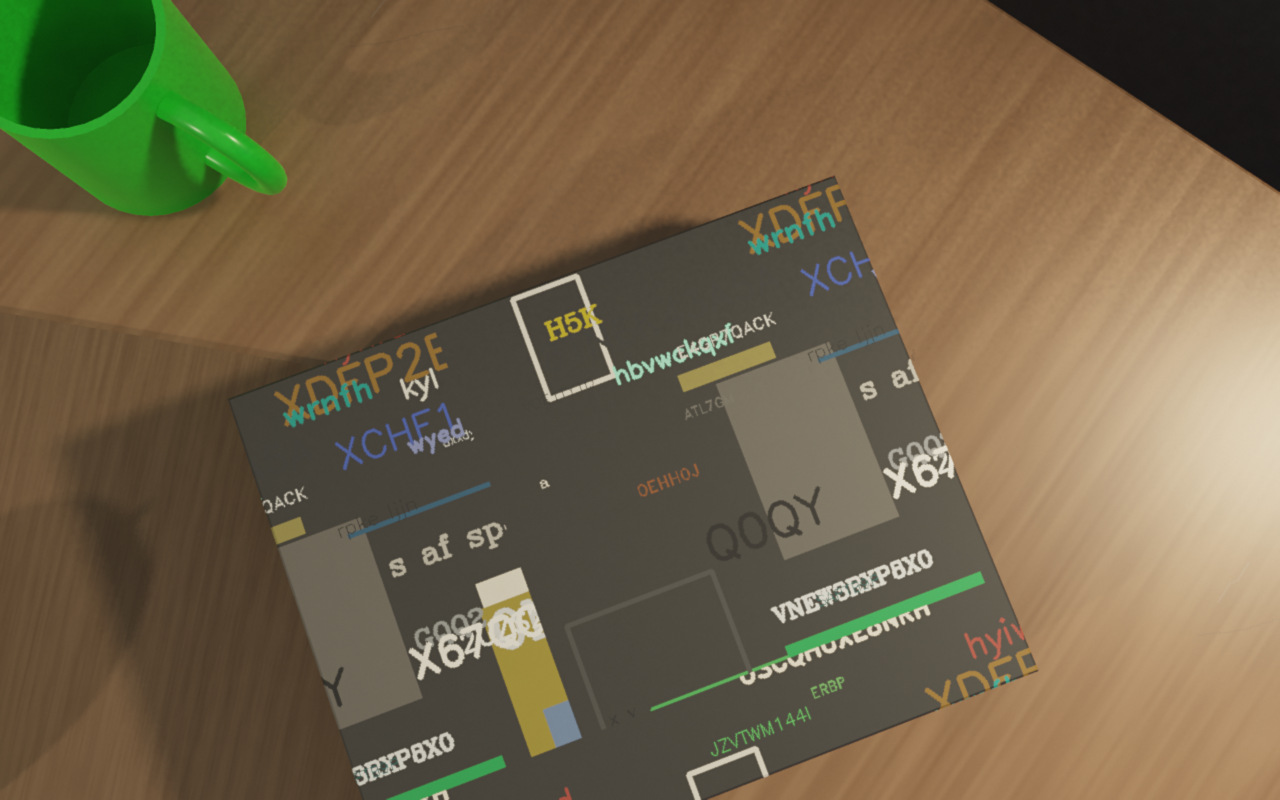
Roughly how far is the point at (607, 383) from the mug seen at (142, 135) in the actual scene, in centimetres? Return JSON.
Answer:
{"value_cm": 17.2}
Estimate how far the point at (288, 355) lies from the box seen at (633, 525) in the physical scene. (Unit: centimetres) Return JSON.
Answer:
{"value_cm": 15.7}
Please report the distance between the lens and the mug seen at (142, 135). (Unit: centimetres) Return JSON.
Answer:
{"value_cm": 44.6}
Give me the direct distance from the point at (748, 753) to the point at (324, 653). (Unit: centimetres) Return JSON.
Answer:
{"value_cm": 13.5}
